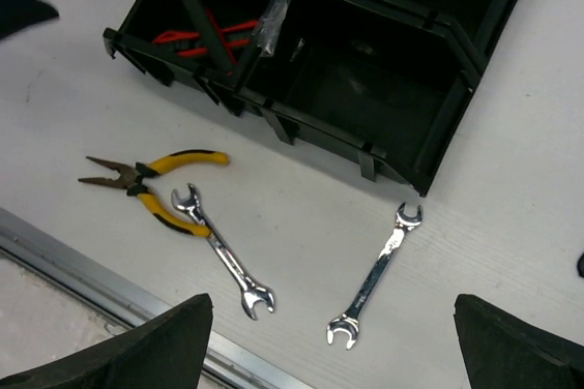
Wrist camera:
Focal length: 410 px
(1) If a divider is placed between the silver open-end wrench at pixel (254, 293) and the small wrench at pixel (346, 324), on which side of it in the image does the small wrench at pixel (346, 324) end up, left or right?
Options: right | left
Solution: right
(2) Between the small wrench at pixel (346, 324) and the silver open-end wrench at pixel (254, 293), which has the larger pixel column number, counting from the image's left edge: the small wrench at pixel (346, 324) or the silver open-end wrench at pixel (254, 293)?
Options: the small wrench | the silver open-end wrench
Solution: the small wrench
